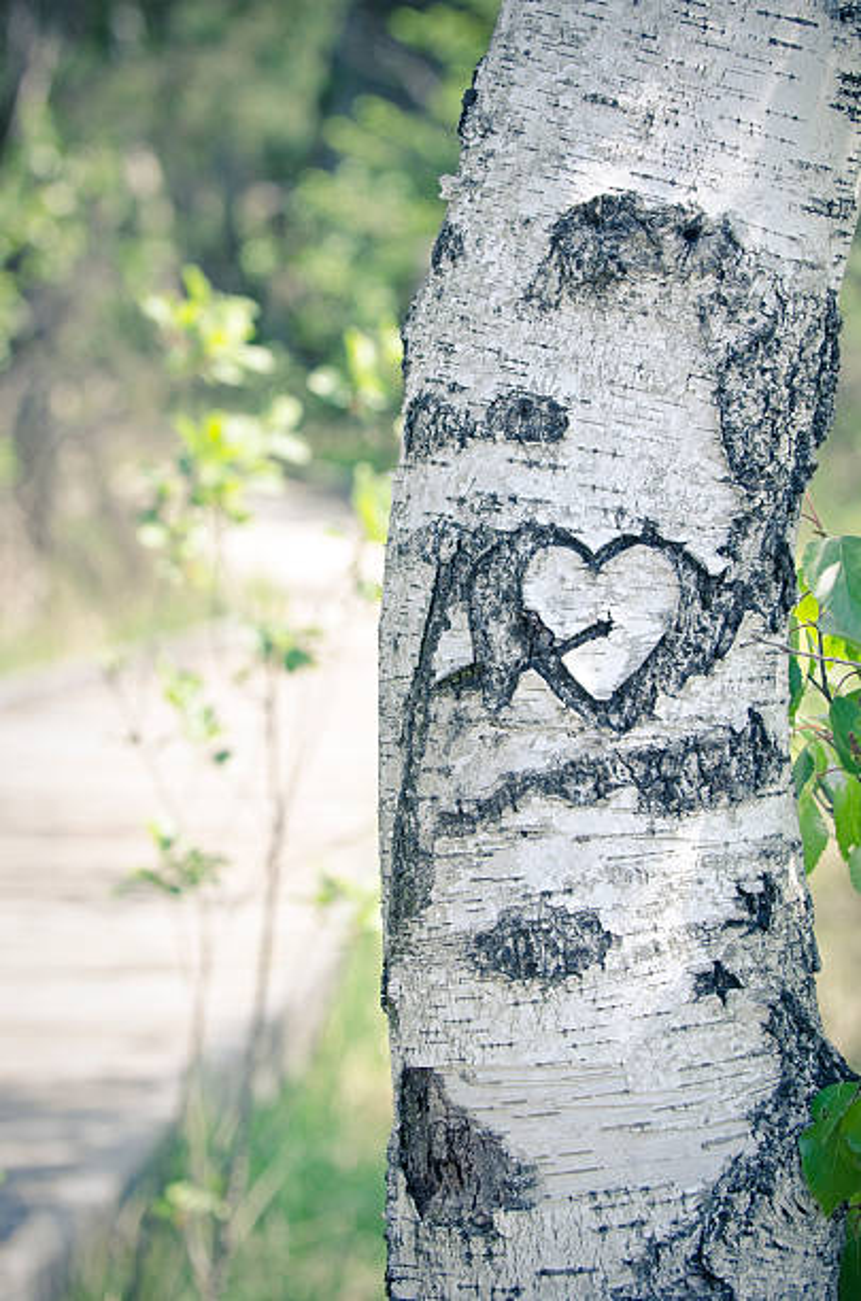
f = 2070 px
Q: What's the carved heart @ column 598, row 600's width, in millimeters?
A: 79
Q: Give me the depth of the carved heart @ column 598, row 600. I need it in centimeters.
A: 108.5
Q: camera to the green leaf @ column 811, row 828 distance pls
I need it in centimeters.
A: 124.7
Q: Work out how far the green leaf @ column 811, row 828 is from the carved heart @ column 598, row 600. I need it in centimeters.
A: 25.3
